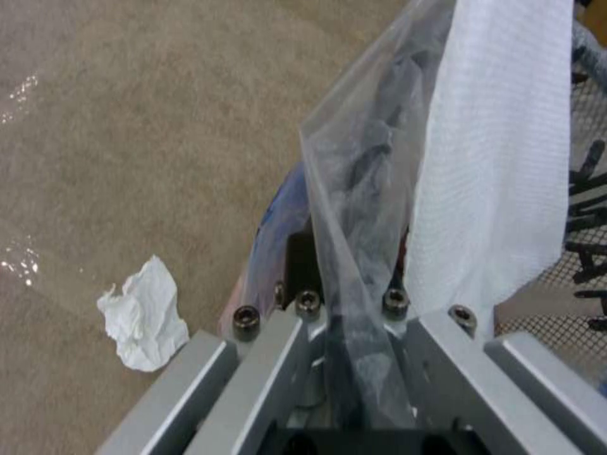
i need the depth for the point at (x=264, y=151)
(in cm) 54.5cm or so.
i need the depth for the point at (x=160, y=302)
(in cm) 40.7cm or so.
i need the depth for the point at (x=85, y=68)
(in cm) 52.2cm or so.
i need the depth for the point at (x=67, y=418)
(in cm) 34.6cm or so.
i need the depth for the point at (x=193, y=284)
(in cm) 43.2cm or so.
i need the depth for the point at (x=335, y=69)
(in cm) 66.6cm or so.
